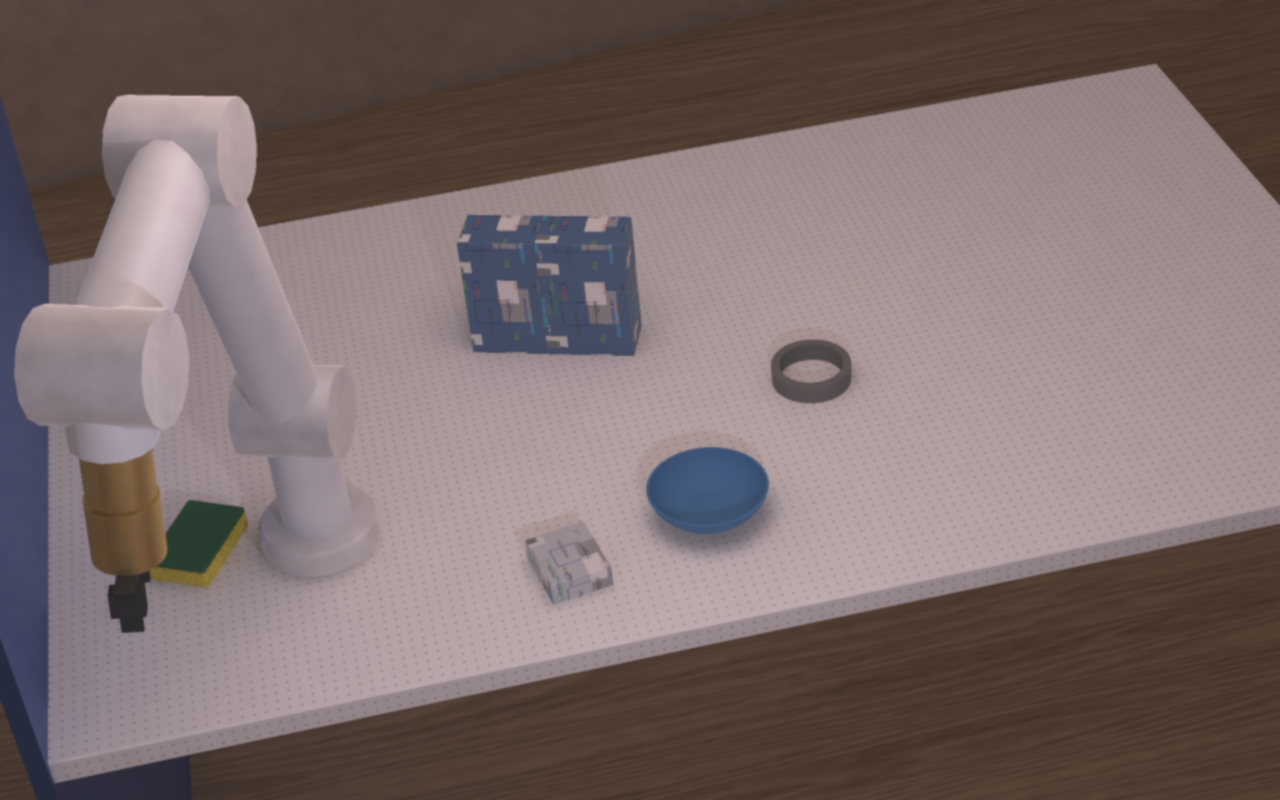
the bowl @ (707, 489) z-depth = 2.40 m.
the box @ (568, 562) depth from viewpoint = 2.29 m.
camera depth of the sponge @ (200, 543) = 2.36 m.
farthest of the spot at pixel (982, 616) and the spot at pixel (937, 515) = The spot at pixel (982, 616).
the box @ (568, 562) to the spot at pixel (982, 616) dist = 1.39 m.
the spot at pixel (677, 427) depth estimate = 2.50 m.
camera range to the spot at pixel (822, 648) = 3.48 m.
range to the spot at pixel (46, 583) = 2.36 m.
